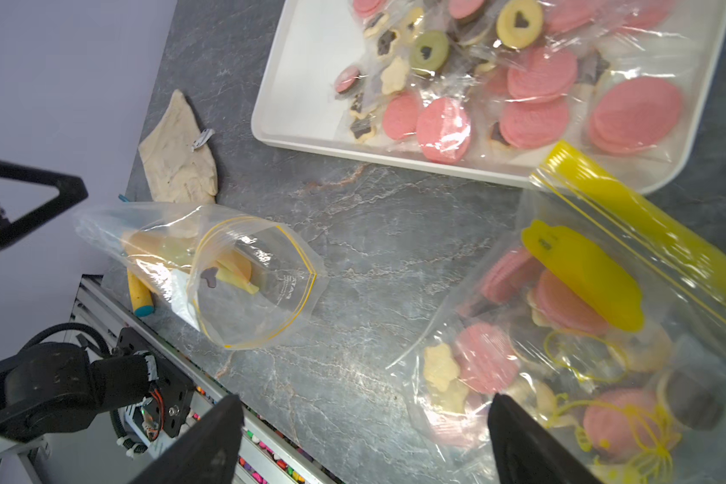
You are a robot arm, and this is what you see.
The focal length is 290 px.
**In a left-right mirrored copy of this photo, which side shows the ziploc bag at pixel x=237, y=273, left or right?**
Right.

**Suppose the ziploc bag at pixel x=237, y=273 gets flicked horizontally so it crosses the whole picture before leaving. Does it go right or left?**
Right.

